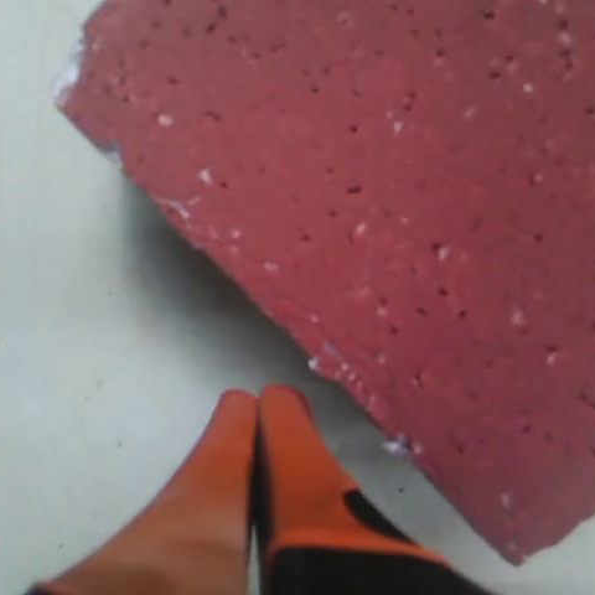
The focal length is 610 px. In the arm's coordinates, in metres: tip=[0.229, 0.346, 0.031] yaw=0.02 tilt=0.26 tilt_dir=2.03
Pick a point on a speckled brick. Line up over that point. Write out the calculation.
Speckled brick: pixel (423, 180)
Spot straight below the gripper: (275, 379)
Gap right in the picture ≈ 0.027 m
Gap up in the picture ≈ 0.049 m
Picture right, in the arm's axes = (cos(yaw), sin(yaw)) = (cos(0.02), sin(0.02)) = (1.000, 0.020)
Picture up, in the arm's axes = (-sin(yaw), cos(yaw)) = (-0.020, 1.000)
Move = gap right × picture right + gap up × picture up = 0.027 × (1.000, 0.020) + 0.049 × (-0.020, 1.000) = (0.026, 0.050) m
New position = tip + move = (0.229, 0.346) + (0.026, 0.050) = (0.255, 0.396) m
Distance to move = √(0.026² + 0.050²) = 0.056 m
Lined up to begin with (within 0.02 m)? 0.056 ≥ 0.02, so no
